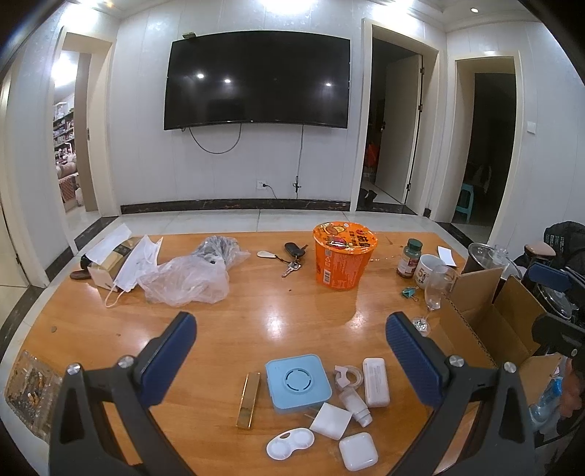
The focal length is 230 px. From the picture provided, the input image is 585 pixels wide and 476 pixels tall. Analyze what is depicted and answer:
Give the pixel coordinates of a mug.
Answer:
(428,271)

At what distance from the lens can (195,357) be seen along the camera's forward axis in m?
0.306

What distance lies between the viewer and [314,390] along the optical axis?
0.827 feet

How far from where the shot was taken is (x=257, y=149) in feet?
5.841

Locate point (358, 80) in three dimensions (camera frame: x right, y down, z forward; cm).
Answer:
(58.4, -147.6, 150.7)

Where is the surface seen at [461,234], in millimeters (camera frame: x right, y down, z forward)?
(1852, -152, 1939)

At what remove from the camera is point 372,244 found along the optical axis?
0.442 metres

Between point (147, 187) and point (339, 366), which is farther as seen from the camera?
point (147, 187)

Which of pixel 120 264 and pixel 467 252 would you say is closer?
pixel 120 264

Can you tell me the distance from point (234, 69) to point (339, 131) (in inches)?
41.31

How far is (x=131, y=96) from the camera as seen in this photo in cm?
130.8

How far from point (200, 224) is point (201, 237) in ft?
4.019

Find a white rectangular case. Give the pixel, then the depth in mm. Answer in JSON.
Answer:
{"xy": [375, 382], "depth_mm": 269}

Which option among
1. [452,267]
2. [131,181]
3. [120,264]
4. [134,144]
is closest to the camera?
[120,264]

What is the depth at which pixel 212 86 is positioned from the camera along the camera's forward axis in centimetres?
137.9

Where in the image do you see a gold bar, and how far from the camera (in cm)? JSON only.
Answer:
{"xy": [249, 400], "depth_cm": 24.3}

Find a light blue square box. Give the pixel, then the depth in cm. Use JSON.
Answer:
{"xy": [298, 383], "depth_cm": 26.1}

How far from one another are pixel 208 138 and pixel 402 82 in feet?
8.032

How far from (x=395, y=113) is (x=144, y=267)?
3.146 metres

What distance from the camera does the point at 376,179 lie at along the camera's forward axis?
122.63 inches

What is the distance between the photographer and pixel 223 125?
1627mm

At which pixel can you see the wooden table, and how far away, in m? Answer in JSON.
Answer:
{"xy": [256, 315], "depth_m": 0.400}

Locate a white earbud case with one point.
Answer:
(357, 451)
